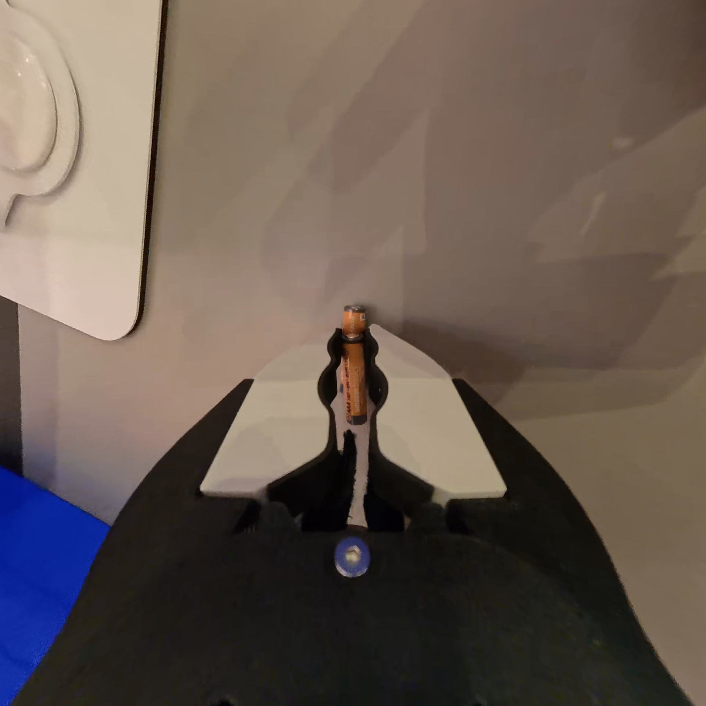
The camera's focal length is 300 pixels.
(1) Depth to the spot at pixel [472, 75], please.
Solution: The camera is 11.2 cm from the spot at pixel [472, 75].
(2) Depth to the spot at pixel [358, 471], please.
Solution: The camera is 16.4 cm from the spot at pixel [358, 471].
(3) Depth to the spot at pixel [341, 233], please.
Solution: The camera is 13.8 cm from the spot at pixel [341, 233].
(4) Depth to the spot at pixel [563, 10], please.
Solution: The camera is 10.1 cm from the spot at pixel [563, 10].
